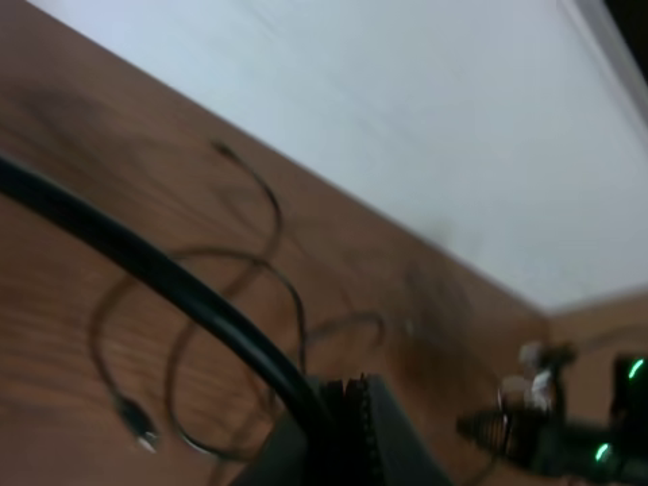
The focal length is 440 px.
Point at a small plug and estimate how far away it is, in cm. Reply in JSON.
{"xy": [128, 409], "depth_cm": 36.1}
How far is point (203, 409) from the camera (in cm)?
40.5
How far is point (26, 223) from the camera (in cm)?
35.1
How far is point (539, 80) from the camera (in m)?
0.48
